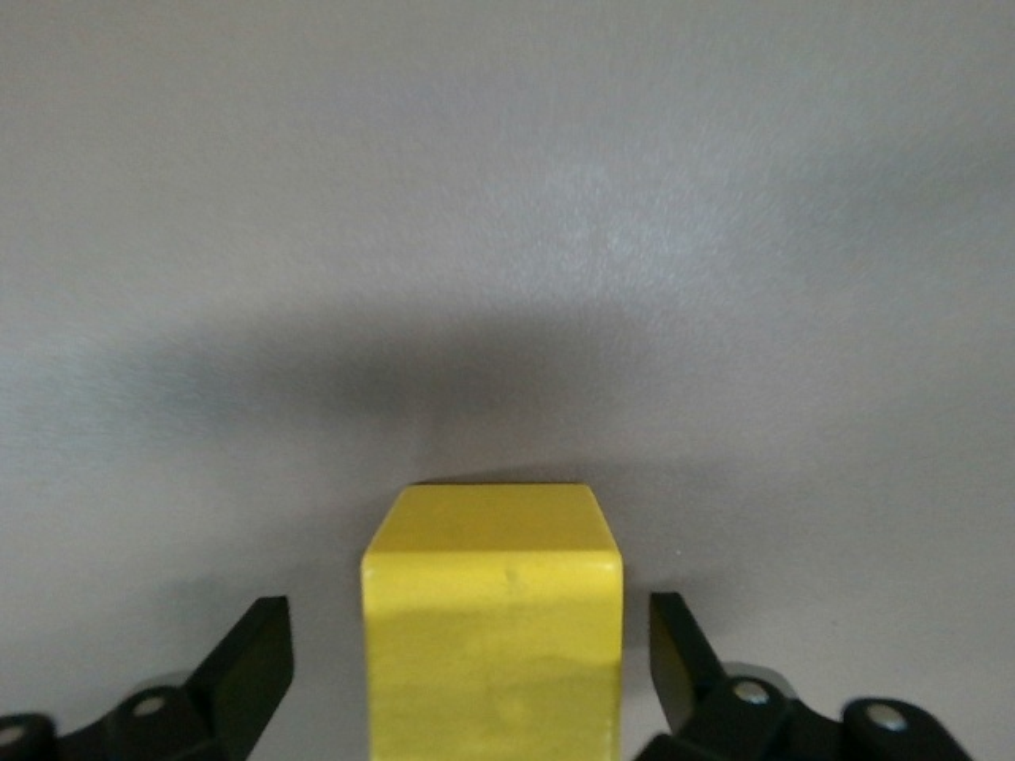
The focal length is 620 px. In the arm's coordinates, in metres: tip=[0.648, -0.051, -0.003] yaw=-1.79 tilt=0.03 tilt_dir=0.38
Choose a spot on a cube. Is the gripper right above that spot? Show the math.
Cube: at (490, 628)
Going straight down, the gripper lands at: (471, 606)
Offset right in the picture ~ 0.007 m
Offset up in the picture ~ 0.017 m (measured in the arm's xy plane; from this camera angle, the point appears below the landing spot)
Picture right, in the arm's axes = (cos(yaw), sin(yaw)) = (cos(-1.79), sin(-1.79)) = (-0.217, -0.976)
Picture up, in the arm's axes = (-sin(yaw), cos(yaw)) = (0.976, -0.217)
Move = offset right * picture right + offset up * picture up = 0.007 * (-0.217, -0.976) + 0.017 * (0.976, -0.217) = (0.015, -0.011) m
New position = tip + move = (0.648, -0.051) + (0.015, -0.011) = (0.663, -0.062) m
Distance to move = sqrt(0.015**2 + (-0.011)**2) = 0.019 m
Lined up (within 0.02 m)? 0.019 < 0.02, so yes
